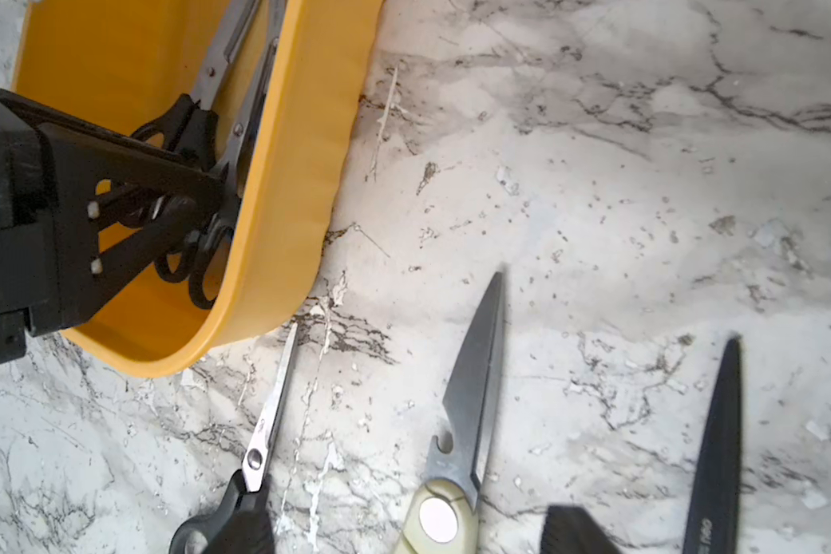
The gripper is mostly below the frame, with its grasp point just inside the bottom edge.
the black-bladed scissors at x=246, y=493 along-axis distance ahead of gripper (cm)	11.3
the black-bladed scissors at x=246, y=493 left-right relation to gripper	left
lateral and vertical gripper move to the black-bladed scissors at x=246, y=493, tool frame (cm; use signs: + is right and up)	-6.9, -12.5
